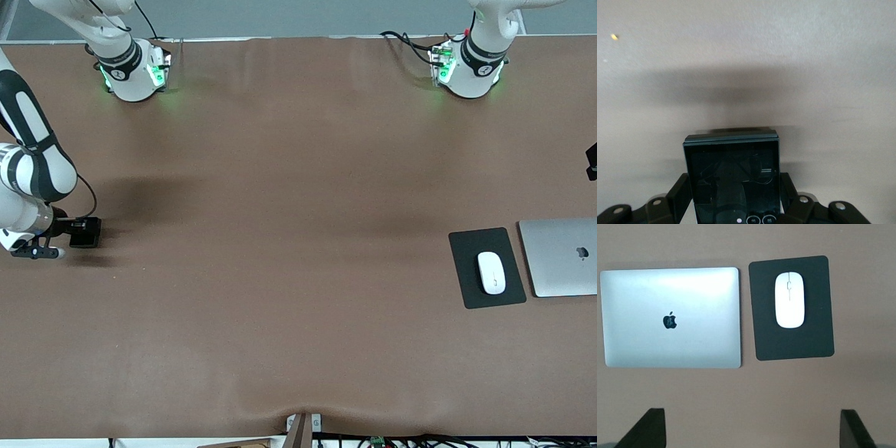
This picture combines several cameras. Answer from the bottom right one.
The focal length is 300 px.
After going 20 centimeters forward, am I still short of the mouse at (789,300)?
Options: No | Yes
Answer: Yes
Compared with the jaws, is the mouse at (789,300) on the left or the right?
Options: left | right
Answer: right
